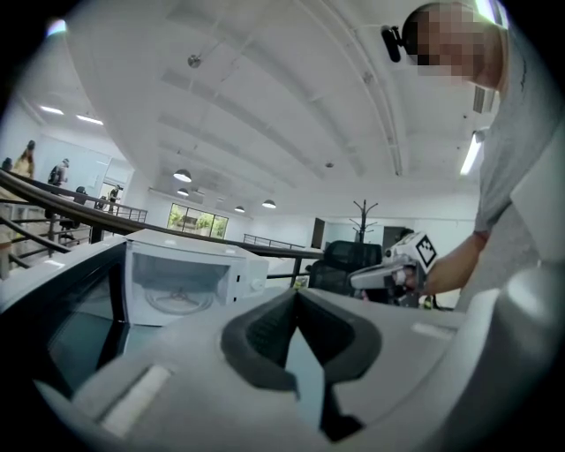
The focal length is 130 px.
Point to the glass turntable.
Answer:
[177,300]

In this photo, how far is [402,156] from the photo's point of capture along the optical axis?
2.506m

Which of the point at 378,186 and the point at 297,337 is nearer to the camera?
the point at 297,337

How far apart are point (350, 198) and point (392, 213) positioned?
1.469 metres

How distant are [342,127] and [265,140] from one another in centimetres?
210.8

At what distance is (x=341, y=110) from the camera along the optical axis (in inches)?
81.61

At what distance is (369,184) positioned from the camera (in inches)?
153.98

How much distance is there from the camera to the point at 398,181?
128.59 inches

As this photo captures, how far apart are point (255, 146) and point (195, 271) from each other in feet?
14.011

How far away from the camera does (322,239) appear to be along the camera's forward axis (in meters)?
5.570

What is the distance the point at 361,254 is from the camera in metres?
0.740

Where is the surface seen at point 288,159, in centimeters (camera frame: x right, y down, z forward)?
(-1.2, -216.9, 415.8)

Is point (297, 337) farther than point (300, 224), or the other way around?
point (300, 224)

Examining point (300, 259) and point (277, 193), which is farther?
point (277, 193)

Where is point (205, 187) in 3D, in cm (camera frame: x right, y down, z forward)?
(-409.0, -182.7, 581.2)

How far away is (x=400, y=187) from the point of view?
3.228 meters

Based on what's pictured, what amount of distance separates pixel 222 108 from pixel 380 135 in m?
3.601

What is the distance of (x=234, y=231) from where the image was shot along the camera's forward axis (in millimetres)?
6385
